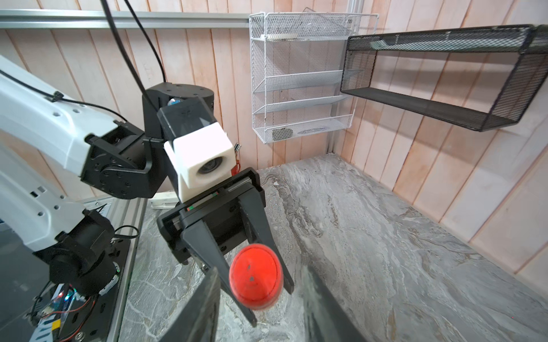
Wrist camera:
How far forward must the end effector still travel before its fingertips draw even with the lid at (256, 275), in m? 0.015 m
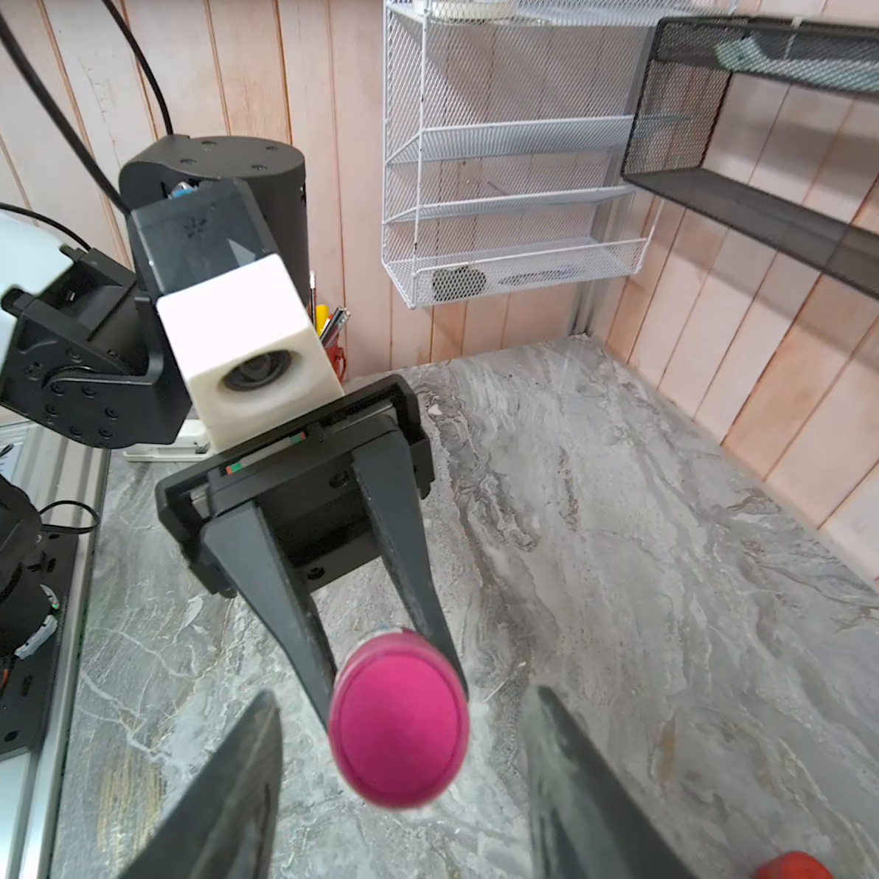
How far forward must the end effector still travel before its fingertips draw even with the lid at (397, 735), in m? 0.008 m
